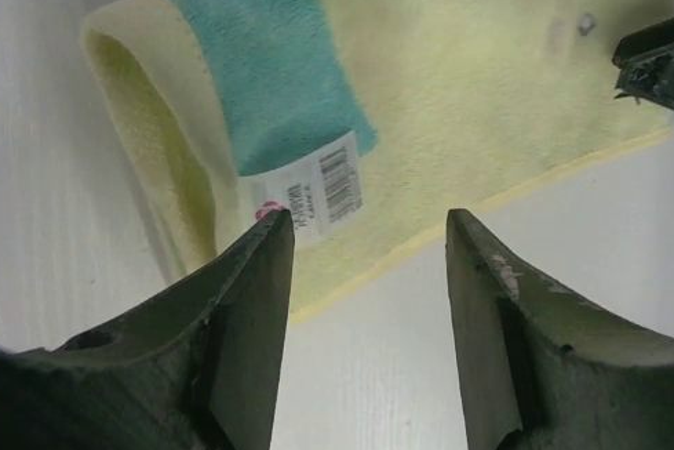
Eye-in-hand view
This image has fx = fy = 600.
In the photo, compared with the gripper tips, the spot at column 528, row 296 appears lower.
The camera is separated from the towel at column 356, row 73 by 20.4 centimetres.
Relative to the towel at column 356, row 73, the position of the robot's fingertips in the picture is lower.
